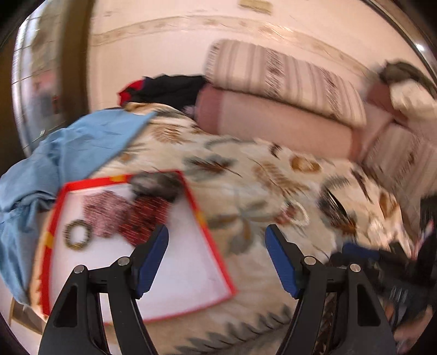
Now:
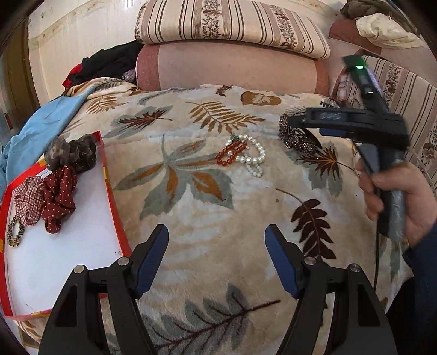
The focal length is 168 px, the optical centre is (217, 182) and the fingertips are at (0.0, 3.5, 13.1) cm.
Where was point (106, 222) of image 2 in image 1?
[202, 257]
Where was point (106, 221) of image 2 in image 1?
[201, 255]
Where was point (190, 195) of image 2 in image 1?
[259, 243]
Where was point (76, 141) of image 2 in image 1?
[167, 177]
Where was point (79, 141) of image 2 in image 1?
[168, 176]
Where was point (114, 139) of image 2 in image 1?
[189, 179]
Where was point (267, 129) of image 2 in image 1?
[310, 197]
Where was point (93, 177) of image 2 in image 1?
[177, 212]
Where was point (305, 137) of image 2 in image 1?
[336, 208]
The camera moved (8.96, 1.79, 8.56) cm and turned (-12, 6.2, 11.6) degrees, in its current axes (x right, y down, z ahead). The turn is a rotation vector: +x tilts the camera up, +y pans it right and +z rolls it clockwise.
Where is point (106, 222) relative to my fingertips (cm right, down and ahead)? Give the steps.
In image 1: (202, 257)
Lens distortion: too large to triangulate
Depth ≈ 15.6 cm
Right of the camera ≈ -12.5 cm
Down from the camera ≈ 4.5 cm
Offset = (right, down, depth) - fingertips = (-12.5, 4.5, 15.6) - (0.0, 3.5, 13.1) = (-12.5, 1.0, 2.5) cm
If I closed now, would that point be between the fingertips? no
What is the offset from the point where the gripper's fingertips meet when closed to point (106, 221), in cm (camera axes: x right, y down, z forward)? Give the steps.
In image 1: (201, 255)
Lens distortion: too large to triangulate
Depth ≈ 15.7 cm
Right of the camera ≈ -12.7 cm
Down from the camera ≈ 4.4 cm
Offset = (right, down, depth) - fingertips = (-12.7, 4.4, 15.7) - (0.0, 3.5, 13.1) = (-12.7, 0.9, 2.6) cm
If I closed now, would that point be between the fingertips? no
